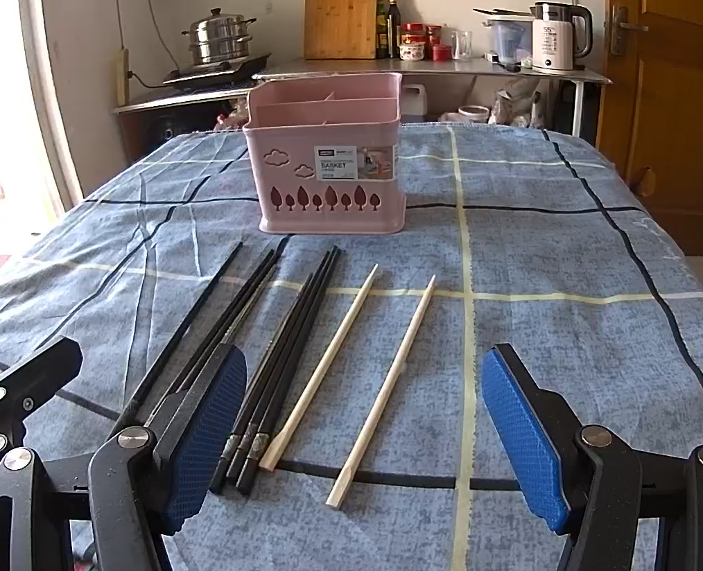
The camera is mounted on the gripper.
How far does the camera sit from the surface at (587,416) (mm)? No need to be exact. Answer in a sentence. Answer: It's roughly 211 millimeters from the lens.
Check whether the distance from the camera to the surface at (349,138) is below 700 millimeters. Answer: Yes
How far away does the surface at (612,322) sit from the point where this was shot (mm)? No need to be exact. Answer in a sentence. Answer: That's 275 millimeters.
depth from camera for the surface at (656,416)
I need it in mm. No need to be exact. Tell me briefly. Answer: Somewhere near 200 millimeters.
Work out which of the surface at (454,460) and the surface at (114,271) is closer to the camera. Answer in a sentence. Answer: The surface at (454,460) sits closer.
